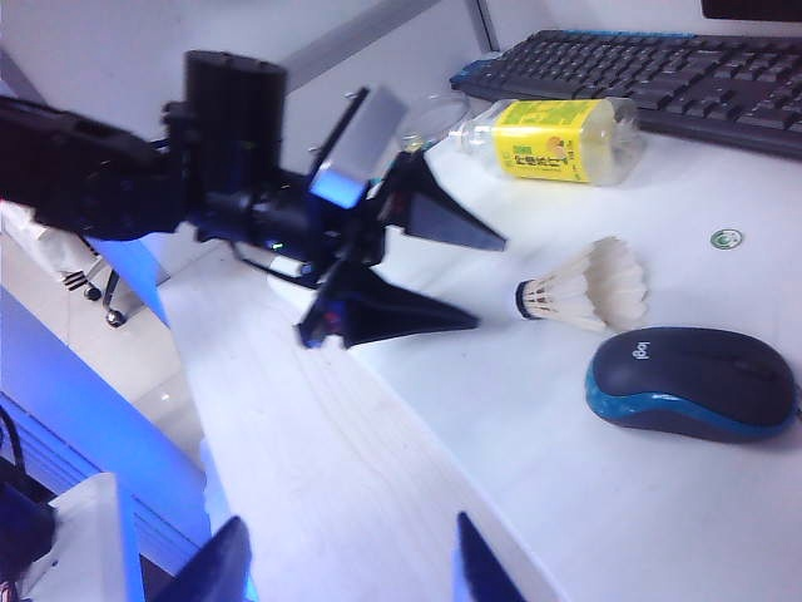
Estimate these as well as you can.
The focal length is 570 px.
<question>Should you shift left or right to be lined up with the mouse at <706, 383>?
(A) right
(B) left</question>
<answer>A</answer>
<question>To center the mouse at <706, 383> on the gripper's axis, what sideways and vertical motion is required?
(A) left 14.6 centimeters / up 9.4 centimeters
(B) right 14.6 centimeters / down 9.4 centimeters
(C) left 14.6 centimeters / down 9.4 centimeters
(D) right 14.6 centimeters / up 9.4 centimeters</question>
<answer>B</answer>
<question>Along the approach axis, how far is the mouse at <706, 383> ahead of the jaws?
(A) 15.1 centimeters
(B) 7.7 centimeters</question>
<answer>A</answer>
